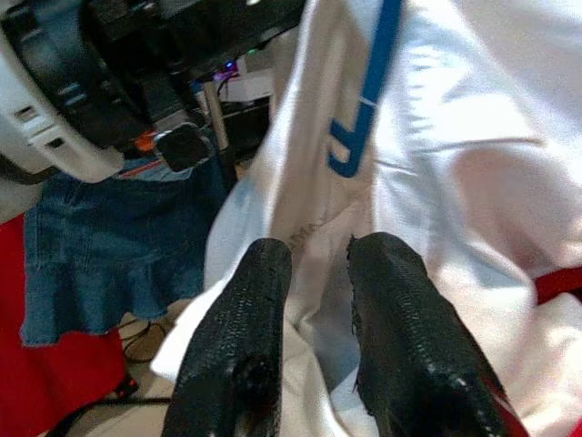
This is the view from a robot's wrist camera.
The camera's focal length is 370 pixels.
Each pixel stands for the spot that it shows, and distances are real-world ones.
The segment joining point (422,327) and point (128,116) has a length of 4.9 in.
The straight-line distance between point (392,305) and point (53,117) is 4.8 in.
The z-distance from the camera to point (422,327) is 2.4 in.
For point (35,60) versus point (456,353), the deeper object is point (35,60).
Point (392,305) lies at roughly 2.7 in from the camera.
